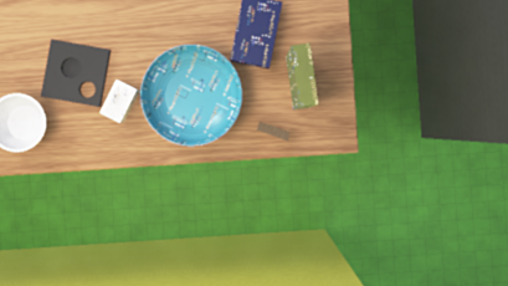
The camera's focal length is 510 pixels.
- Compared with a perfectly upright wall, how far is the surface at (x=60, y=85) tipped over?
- 90°
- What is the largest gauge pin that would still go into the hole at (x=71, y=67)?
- 38 mm
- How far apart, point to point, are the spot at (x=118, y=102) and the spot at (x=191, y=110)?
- 133 mm
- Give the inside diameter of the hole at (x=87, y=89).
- 30 mm
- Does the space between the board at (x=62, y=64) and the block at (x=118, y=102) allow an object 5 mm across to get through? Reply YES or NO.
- YES
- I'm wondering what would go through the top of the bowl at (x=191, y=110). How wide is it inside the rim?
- 177 mm
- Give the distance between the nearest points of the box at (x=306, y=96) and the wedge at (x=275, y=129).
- 40 mm
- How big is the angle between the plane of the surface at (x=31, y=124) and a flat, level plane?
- 0°
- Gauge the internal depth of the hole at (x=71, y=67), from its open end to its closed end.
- 8 mm
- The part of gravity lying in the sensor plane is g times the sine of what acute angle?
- 2°
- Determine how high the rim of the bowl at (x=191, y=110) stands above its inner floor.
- 44 mm
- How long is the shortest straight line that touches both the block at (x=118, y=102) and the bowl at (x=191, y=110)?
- 15 mm
